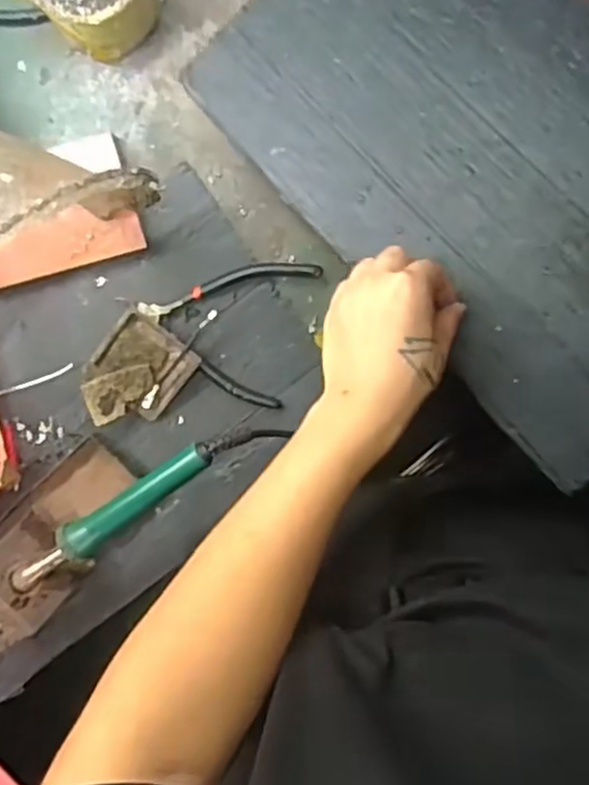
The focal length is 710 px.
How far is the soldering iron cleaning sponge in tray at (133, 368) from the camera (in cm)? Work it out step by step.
Endpoints: (169, 331), (94, 425)
Actual size: about 9.6 cm
Size in the image = sqrt((169 - 94)^2 + (425 - 331)^2) = 120 px
Depth = focal length * actual size / size in the image = 710 * 9.6 / 120 = 56.8 cm
